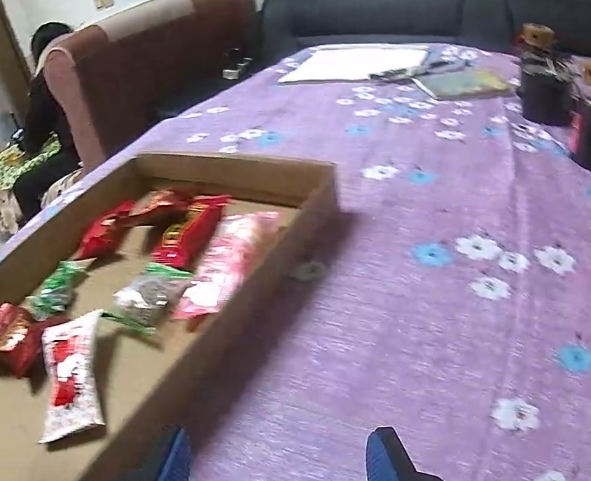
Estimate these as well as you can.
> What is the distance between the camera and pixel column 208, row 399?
Maybe 7.4 inches.
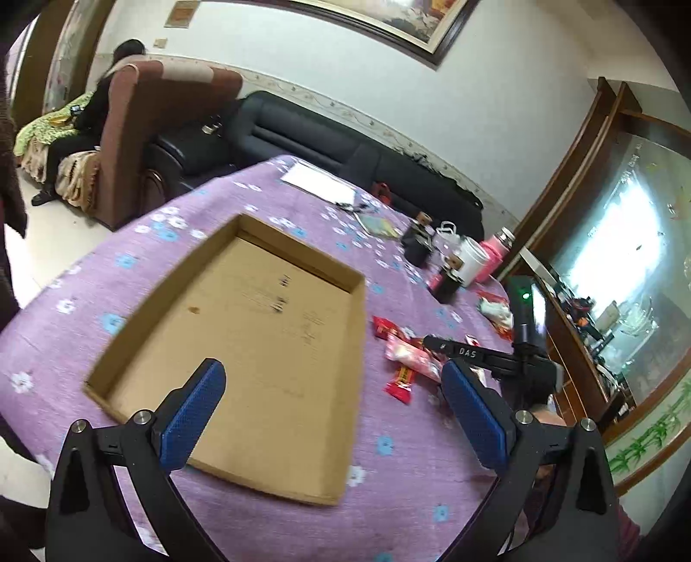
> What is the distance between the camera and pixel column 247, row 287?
Maybe 11.9 inches.
